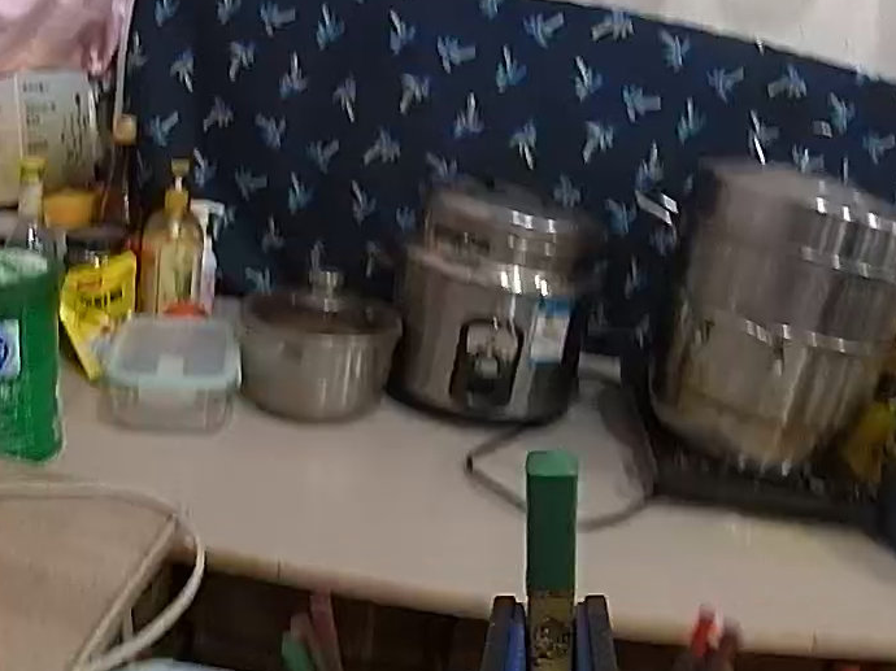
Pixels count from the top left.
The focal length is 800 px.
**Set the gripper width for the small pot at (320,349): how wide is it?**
17.4 centimeters

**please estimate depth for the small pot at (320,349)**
82.5 centimeters

